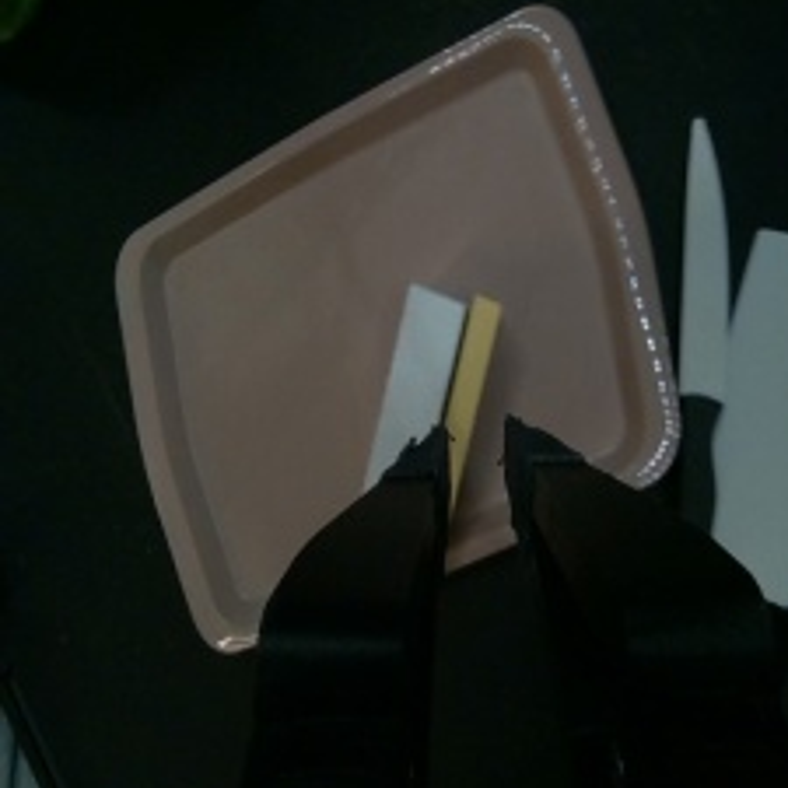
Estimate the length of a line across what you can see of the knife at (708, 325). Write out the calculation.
Physical size ≈ 1.6 cm
Edges: (681, 325), (726, 325)
Size in the image = 726 − 681 = 45 px
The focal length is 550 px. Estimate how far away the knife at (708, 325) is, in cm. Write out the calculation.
Depth = focal length × physical size / size in the image = 550 × 1.6 / 45 = 19.6 cm
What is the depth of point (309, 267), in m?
0.237
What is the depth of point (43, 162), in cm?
26.6
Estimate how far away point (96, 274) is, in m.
0.258
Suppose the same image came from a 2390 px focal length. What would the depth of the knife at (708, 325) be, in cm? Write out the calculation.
Depth = focal length × physical size / size in the image = 2390 × 1.6 / 45 = 85.0 cm
